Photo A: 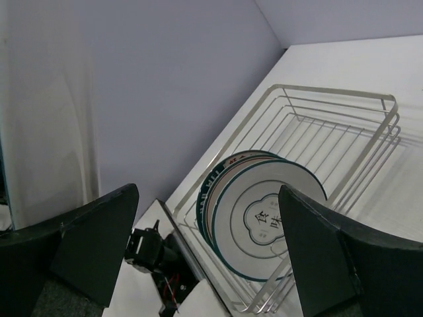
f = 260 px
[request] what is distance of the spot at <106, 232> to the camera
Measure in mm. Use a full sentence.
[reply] Seen from the camera, the spot at <106, 232> lies at a depth of 108 mm.
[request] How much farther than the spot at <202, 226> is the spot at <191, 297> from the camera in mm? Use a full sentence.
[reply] The difference in camera distance, the spot at <191, 297> minus the spot at <202, 226>, is 152 mm.
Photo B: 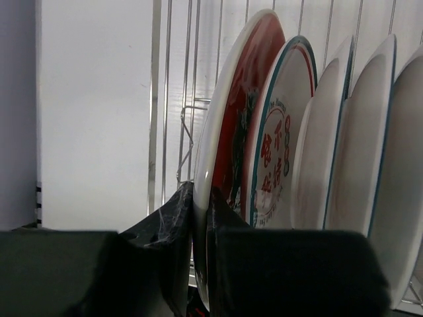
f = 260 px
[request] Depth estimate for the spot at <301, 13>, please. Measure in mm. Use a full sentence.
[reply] The spot at <301, 13> has a depth from the camera of 299 mm.
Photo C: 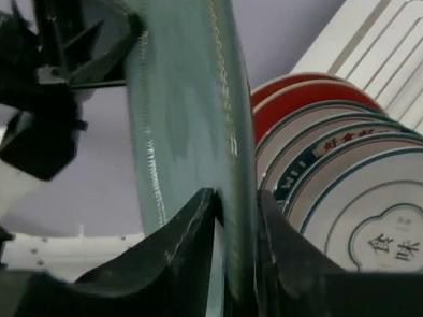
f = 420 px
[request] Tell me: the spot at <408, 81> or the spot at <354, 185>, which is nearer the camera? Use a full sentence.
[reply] For the spot at <408, 81> versus the spot at <354, 185>, closer to the camera is the spot at <354, 185>.
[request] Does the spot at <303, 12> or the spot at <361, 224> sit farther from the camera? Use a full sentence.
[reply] Seen from the camera, of the spot at <303, 12> and the spot at <361, 224> the further one is the spot at <303, 12>.
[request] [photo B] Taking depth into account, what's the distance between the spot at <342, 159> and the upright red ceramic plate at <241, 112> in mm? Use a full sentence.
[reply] The 3D distance between the spot at <342, 159> and the upright red ceramic plate at <241, 112> comes to 60 mm.
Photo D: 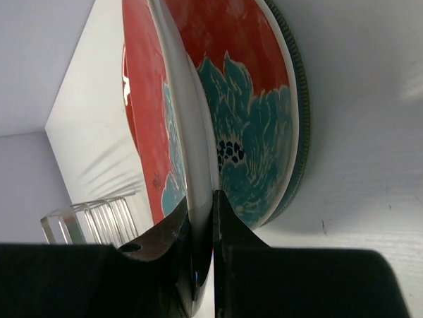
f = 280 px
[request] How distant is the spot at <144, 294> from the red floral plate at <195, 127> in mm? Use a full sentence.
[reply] The 3D distance between the red floral plate at <195, 127> and the spot at <144, 294> comes to 84 mm.
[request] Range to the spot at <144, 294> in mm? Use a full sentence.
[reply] The spot at <144, 294> lies at roughly 52 mm from the camera.
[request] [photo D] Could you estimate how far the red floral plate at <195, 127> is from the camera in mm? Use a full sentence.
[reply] Along the camera's viewing axis, the red floral plate at <195, 127> is 126 mm out.
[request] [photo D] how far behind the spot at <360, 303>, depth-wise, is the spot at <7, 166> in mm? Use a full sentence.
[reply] The front-to-back separation from the spot at <360, 303> back to the spot at <7, 166> is 794 mm.
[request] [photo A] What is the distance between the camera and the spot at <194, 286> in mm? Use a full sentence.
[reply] The distance from the camera to the spot at <194, 286> is 572 mm.
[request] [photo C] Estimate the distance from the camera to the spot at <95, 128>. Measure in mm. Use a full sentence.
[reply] The depth at the spot at <95, 128> is 797 mm.
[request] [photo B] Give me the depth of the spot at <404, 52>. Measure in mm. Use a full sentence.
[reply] From the look of it, the spot at <404, 52> is 281 mm from the camera.
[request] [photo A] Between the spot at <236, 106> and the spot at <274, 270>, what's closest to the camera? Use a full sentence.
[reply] Measured from the camera, the closer of the spot at <236, 106> and the spot at <274, 270> is the spot at <274, 270>.
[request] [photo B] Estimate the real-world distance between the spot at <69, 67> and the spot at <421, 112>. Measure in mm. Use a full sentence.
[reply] The distance from the spot at <69, 67> to the spot at <421, 112> is 420 mm.
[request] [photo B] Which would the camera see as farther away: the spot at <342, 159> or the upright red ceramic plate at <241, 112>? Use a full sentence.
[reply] Given the spot at <342, 159> and the upright red ceramic plate at <241, 112>, the farther one from the lens is the upright red ceramic plate at <241, 112>.
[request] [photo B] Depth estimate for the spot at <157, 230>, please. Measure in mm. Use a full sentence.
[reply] Looking through the camera, the spot at <157, 230> is about 81 mm away.
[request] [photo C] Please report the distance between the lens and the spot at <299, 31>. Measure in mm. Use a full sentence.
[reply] In camera coordinates, the spot at <299, 31> has a depth of 822 mm.
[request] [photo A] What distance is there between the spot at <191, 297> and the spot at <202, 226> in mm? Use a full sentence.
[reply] The spot at <191, 297> and the spot at <202, 226> are 250 mm apart.
